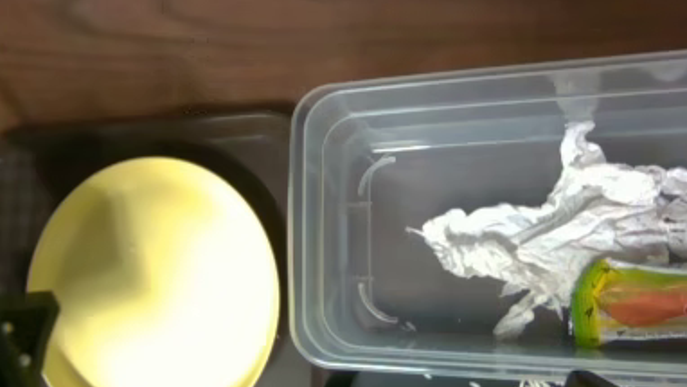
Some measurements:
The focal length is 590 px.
which farther the surface at x=49, y=150 or the surface at x=531, y=359 - the surface at x=49, y=150
the surface at x=405, y=229 depth (from camera) - 0.364 m
depth at the surface at x=497, y=200 - 0.358 m
the surface at x=531, y=359 to the surface at x=49, y=150 straight line - 0.357 m
closest to lens, the surface at x=686, y=17 or the surface at x=301, y=294 - the surface at x=301, y=294
d(the surface at x=301, y=294, the surface at x=686, y=17) - 0.275 m
3D dist the surface at x=205, y=197 to the surface at x=497, y=200 - 0.182 m
the surface at x=205, y=197 distance from viewpoint - 0.382 m
